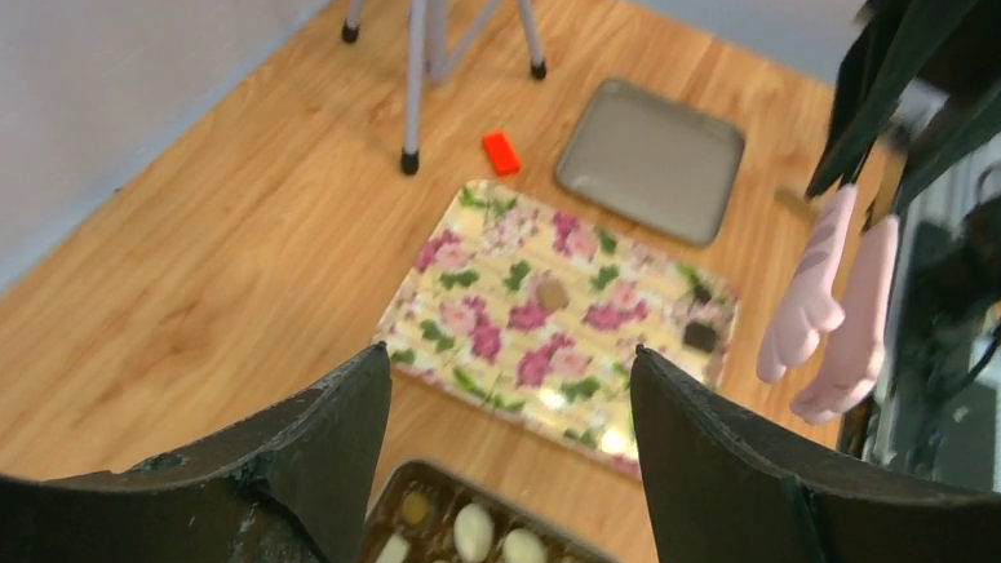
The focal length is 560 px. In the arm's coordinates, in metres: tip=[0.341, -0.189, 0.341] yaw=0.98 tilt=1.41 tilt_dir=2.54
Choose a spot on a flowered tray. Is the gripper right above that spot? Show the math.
Flowered tray: at (522, 357)
Going straight down, the gripper lands at: (477, 518)
Gap right in the image: about 0.035 m
Gap up in the image: about 0.138 m
Image right, in the arm's axes = (cos(yaw), sin(yaw)) = (cos(0.98), sin(0.98)) = (0.557, 0.830)
Image up, in the arm's axes = (-sin(yaw), cos(yaw)) = (-0.830, 0.557)
Move = gap right * image right + gap up * image up = 0.035 * (0.557, 0.830) + 0.138 * (-0.830, 0.557) = (-0.095, 0.106) m
Target = tip + move = (0.341, -0.189) + (-0.095, 0.106) = (0.246, -0.083) m
Distance to move = sqrt((-0.095)^2 + 0.106^2) = 0.142 m
Lined up (within 0.02 m)? 0.142 >= 0.02, so no
